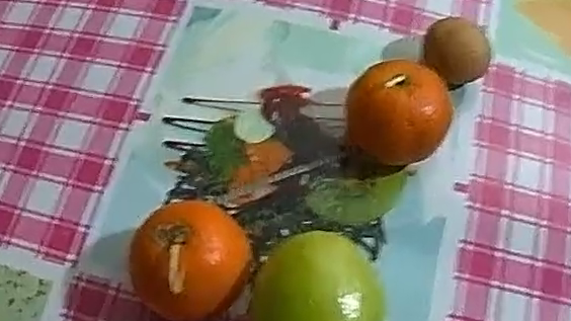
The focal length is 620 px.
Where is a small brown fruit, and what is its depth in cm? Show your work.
Position in the image: (459, 51)
Edge pixels: (432, 24), (483, 76)
Apparent size = √((483 − 432)² + (76 − 24)²) = 73 px
Real size ≈ 2.7 cm
Depth = focal length × real size / apparent size = 620 × 2.7 / 73 = 22.9 cm
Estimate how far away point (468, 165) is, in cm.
21.9
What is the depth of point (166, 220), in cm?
17.4
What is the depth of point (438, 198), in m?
0.214
